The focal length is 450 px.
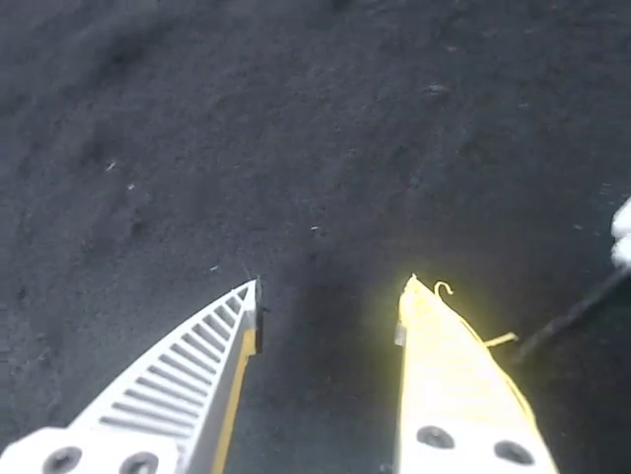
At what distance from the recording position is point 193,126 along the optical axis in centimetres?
14.8

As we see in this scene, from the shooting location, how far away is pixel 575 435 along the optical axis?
0.427ft

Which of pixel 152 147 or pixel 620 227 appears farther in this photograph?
pixel 152 147

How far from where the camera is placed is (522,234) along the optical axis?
0.445 feet

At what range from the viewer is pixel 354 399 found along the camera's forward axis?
137 mm

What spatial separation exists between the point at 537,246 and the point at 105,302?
0.14m

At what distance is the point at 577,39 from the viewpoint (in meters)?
0.14

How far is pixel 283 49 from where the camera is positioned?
14.7cm

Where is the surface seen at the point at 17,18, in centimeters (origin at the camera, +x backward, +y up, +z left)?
(-16.2, 7.7, 10.4)

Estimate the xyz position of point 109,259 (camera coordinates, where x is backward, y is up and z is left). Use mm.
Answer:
(-148, -10, 64)

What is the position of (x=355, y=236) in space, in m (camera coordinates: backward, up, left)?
(-0.140, -0.002, -0.016)

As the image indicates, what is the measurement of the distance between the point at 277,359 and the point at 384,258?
46 millimetres

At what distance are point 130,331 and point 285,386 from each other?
53 millimetres

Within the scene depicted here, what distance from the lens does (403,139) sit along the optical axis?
0.463ft

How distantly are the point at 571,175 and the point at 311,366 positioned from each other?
0.321ft

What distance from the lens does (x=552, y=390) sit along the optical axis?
0.13 meters

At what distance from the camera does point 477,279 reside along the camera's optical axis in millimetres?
136

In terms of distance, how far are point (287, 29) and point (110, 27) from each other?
0.207 feet

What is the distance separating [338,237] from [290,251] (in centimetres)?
1.6
